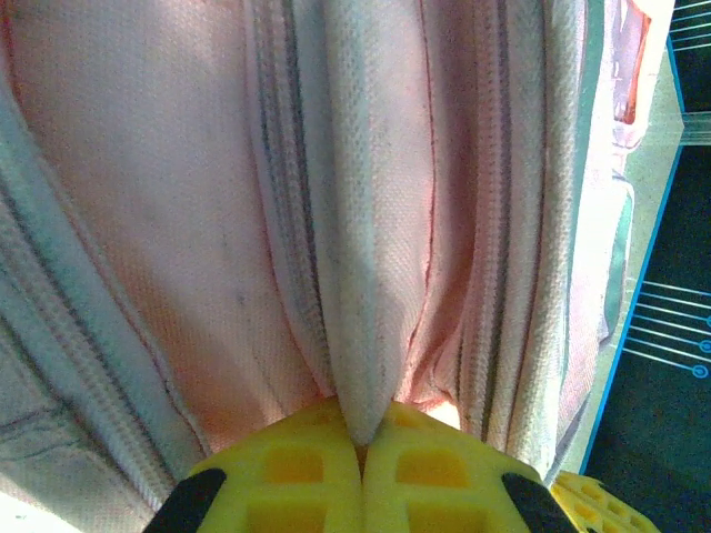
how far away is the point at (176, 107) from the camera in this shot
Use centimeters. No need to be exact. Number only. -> 7
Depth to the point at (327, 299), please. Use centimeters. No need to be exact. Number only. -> 8
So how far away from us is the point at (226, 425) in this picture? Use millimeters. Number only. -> 97
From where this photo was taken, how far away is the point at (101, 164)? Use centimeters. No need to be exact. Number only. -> 7
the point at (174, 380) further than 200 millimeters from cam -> No.
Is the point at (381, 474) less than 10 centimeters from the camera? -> Yes.
